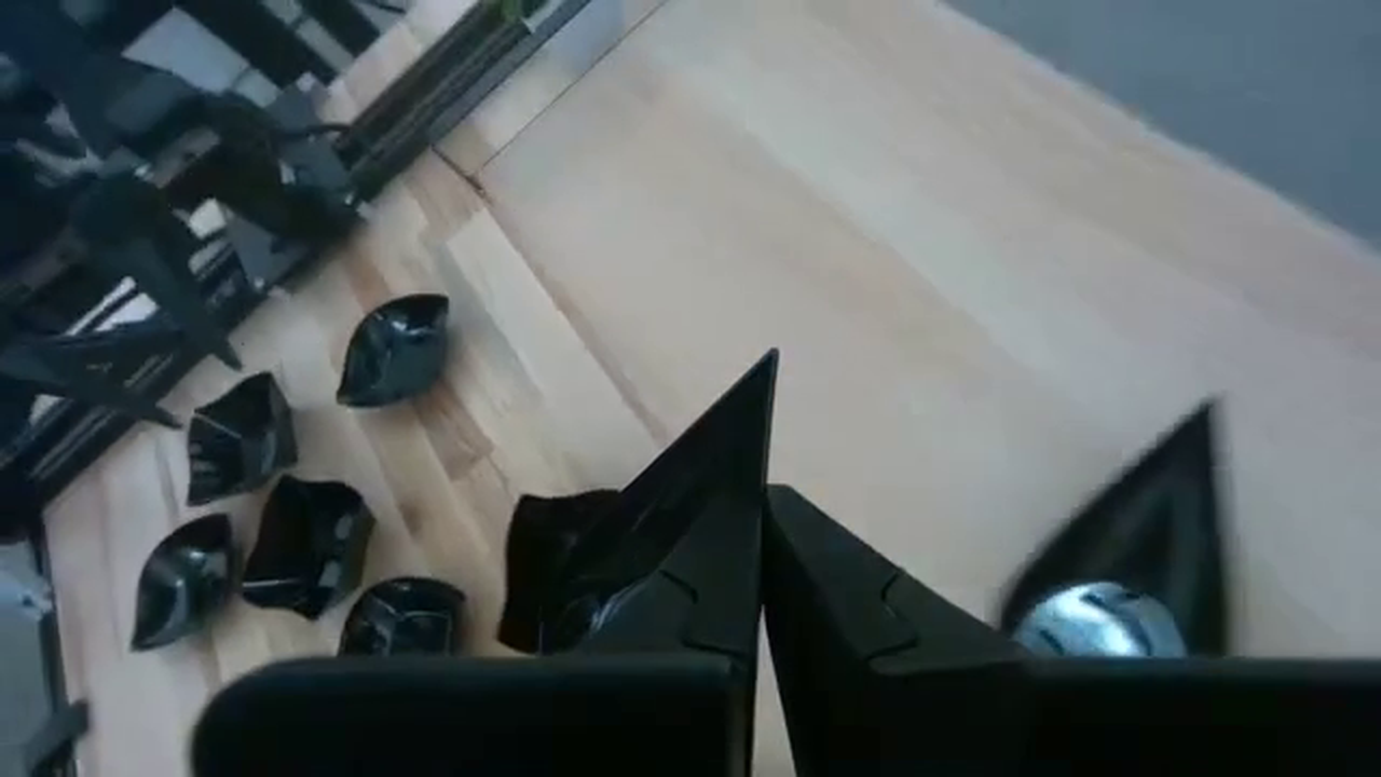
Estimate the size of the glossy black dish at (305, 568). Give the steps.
Real span ~ 8.3 cm
Edges: (293, 610), (325, 482)
Apparent span = sqrt((325 - 293)**2 + (610 - 482)**2) = 132 px
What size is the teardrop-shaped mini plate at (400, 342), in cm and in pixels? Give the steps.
Real span ~ 7.5 cm
Edges: (392, 301), (392, 402)
Apparent span = 402 - 301 = 101 px
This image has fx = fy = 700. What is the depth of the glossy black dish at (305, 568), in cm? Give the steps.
Distance from the camera = focal length * real span / apparent span = 700 * 8.3 / 132 = 44.0 cm
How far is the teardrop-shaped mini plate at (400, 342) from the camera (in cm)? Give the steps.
Distance from the camera = focal length * real span / apparent span = 700 * 7.5 / 101 = 52.0 cm
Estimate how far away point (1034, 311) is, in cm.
22.5
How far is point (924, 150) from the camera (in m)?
0.259
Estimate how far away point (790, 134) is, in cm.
28.4
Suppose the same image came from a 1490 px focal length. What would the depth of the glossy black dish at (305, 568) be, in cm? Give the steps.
Distance from the camera = focal length * real span / apparent span = 1490 * 8.3 / 132 = 93.7 cm
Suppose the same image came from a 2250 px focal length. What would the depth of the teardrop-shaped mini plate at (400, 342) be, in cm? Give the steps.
Distance from the camera = focal length * real span / apparent span = 2250 * 7.5 / 101 = 167.1 cm
